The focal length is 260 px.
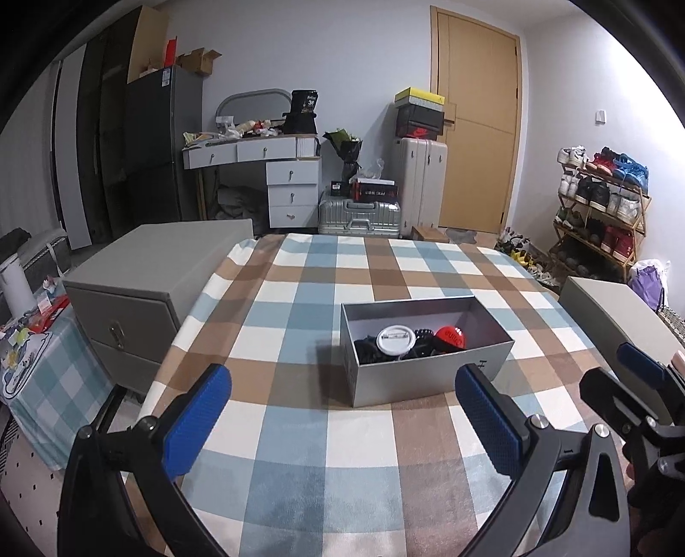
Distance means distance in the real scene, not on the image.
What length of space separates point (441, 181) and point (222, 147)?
1.444m

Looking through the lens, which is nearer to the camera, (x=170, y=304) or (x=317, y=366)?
(x=317, y=366)

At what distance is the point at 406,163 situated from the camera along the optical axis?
1460 mm

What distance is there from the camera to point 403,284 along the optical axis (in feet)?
1.527

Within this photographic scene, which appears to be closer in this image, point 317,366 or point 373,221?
point 317,366

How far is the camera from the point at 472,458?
19.2 cm

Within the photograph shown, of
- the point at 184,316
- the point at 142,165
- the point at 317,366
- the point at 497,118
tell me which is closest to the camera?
the point at 317,366

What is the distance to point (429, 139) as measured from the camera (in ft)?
4.619

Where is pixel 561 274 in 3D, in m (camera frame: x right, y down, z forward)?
(1.433, -0.117, 1.285)

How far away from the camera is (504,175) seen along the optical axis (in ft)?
6.286

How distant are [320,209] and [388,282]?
109.8 centimetres

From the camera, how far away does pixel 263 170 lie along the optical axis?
1.863 m

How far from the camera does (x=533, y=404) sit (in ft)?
0.771

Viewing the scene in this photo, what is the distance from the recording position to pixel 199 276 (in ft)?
1.346

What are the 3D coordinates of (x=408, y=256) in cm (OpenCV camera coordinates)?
(14.6, -8.2, 57.4)

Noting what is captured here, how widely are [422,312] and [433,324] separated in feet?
0.106

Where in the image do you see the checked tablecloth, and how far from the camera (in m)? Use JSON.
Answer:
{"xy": [300, 309], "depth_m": 0.391}

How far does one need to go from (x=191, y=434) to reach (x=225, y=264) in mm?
464
